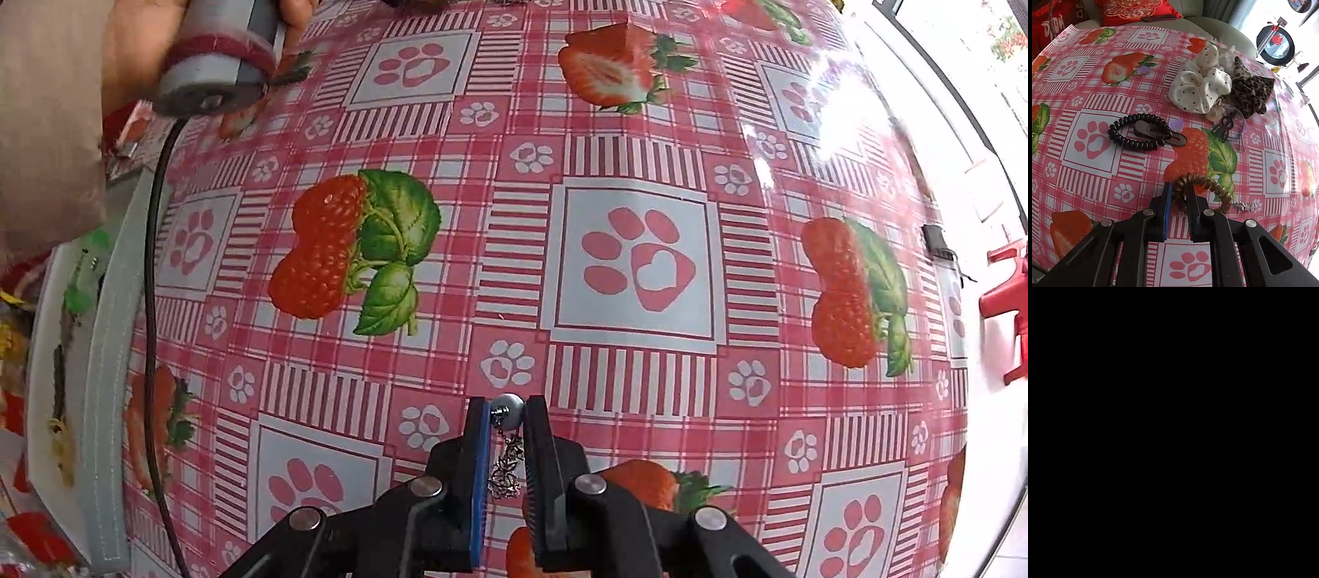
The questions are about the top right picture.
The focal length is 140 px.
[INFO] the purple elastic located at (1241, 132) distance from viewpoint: 17 cm.
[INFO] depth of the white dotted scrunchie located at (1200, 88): 14 cm.
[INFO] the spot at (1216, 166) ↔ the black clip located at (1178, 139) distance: 5 cm.
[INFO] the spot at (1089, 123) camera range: 13 cm.
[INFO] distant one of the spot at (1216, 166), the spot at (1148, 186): The spot at (1216, 166).
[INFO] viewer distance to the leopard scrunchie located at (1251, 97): 16 cm.
